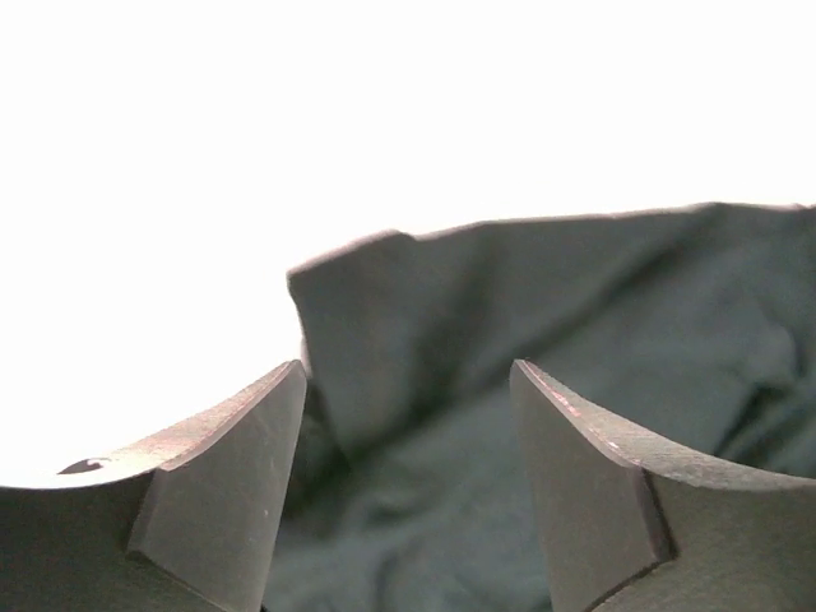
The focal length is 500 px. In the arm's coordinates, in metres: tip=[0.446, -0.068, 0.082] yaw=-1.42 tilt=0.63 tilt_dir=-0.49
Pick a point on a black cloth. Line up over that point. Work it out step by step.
Black cloth: at (676, 318)
Where the gripper would land: (358, 318)
Gap right in the picture ≈ 0.158 m
Gap up in the picture ≈ -0.023 m
Picture right, in the arm's axes = (cos(yaw), sin(yaw)) = (cos(-1.42), sin(-1.42)) = (0.150, -0.989)
Picture up, in the arm's axes = (-sin(yaw), cos(yaw)) = (0.989, 0.150)
Move = gap right × picture right + gap up × picture up = 0.158 × (0.150, -0.989) + (-0.023) × (0.989, 0.150) = (0.001, -0.160) m
Target = tip + move = (0.446, -0.068) + (0.001, -0.160) = (0.447, -0.228) m
Length of the move = √(0.001² + (-0.160)²) = 0.160 m
Already lined up (within 0.02 m)? 0.160 ≥ 0.02, so no
